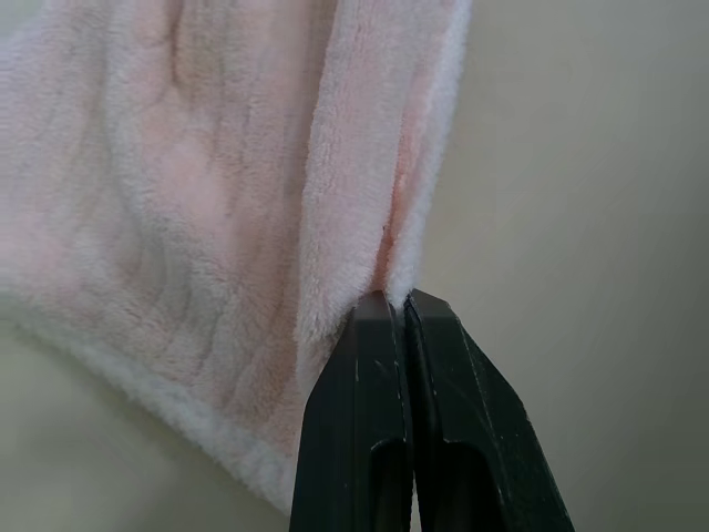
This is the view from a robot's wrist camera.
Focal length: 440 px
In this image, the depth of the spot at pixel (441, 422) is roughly 5.9 cm.
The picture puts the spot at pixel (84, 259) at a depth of 12.0 cm.
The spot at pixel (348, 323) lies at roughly 7.5 cm from the camera.
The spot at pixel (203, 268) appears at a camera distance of 10.5 cm.
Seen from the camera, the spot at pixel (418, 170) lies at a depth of 9.7 cm.
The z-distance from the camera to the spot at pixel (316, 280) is 8.7 cm.
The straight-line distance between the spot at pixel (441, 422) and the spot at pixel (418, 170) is 5.7 cm.
